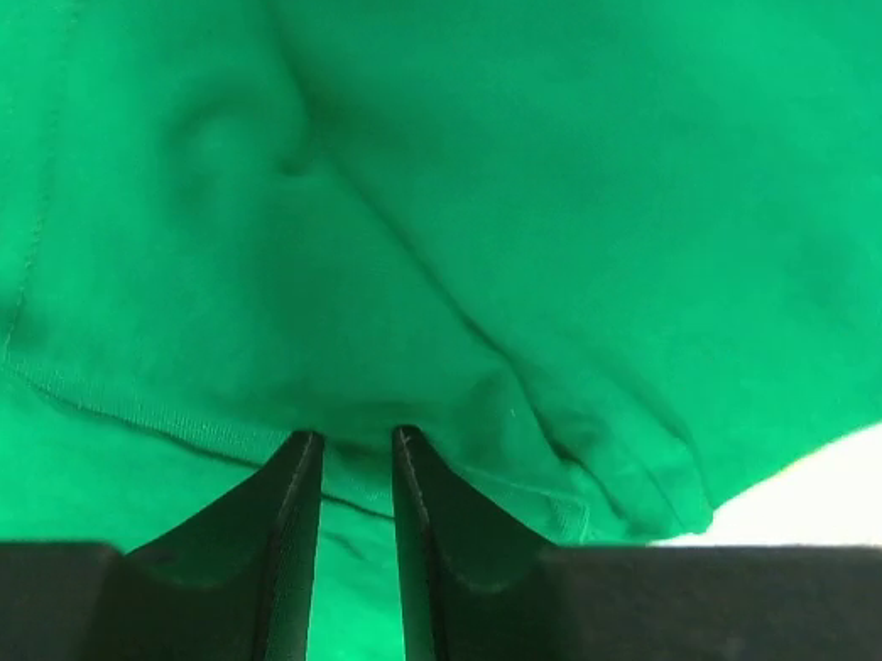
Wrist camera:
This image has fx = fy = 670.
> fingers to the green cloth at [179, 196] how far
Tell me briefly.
My estimate: 6 centimeters.
